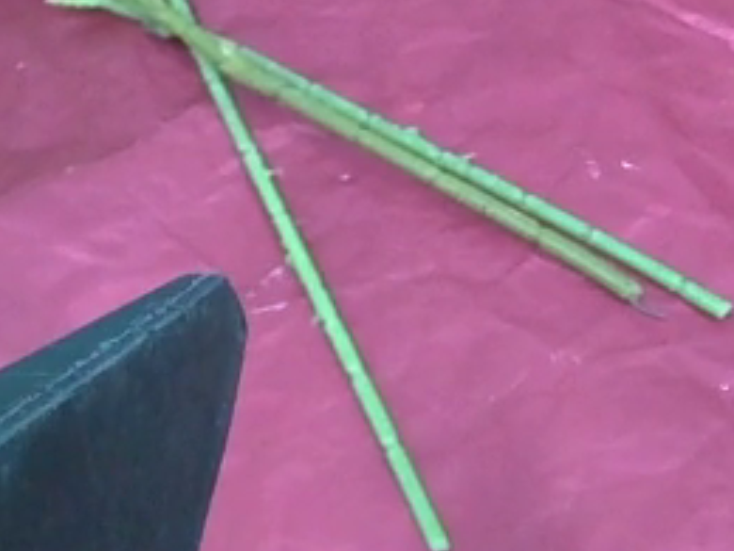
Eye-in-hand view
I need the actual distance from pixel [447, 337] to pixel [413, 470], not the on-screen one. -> 1.5 in
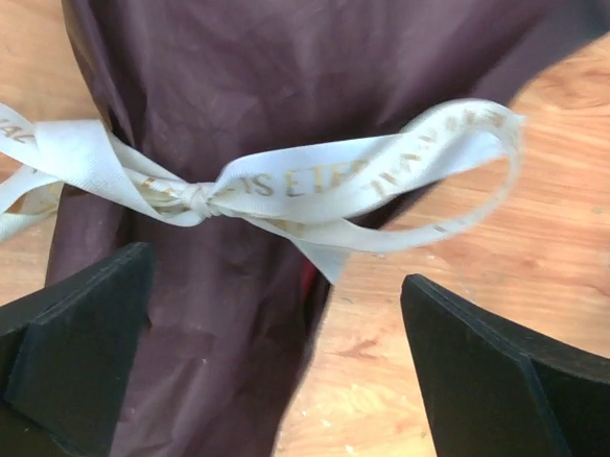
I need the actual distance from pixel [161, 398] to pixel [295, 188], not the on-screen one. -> 4.9 in
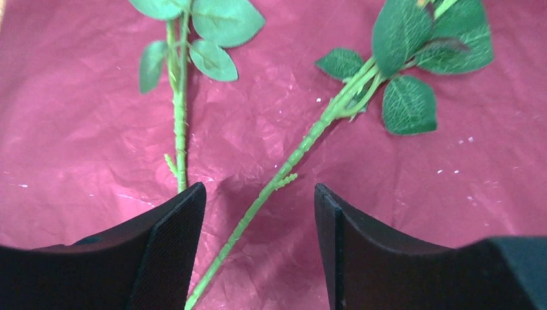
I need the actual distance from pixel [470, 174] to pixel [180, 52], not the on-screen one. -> 7.1 in
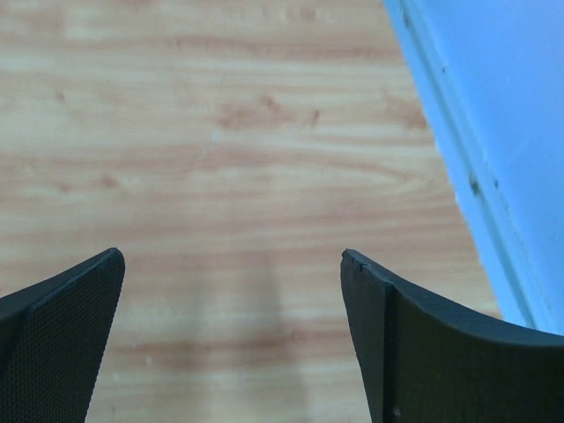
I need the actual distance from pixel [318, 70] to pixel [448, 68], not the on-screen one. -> 6.7 in
